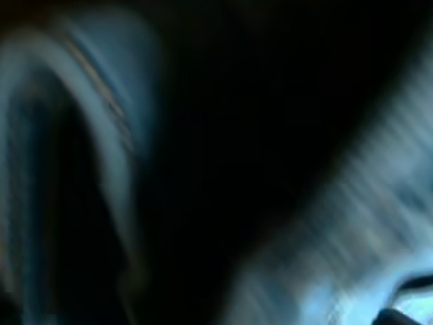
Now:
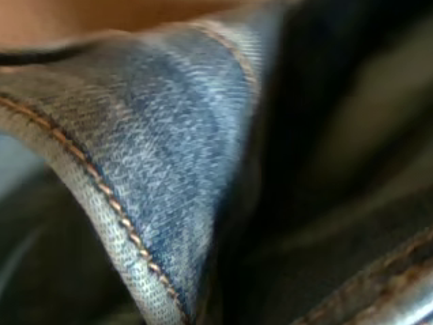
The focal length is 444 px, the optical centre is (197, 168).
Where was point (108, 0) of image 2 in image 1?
out of view
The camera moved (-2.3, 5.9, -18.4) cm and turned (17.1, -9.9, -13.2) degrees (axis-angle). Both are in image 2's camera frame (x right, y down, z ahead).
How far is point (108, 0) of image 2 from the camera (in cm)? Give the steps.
Match in image 1: out of view, so can't triangulate
Estimated depth ≈ 23.4 cm
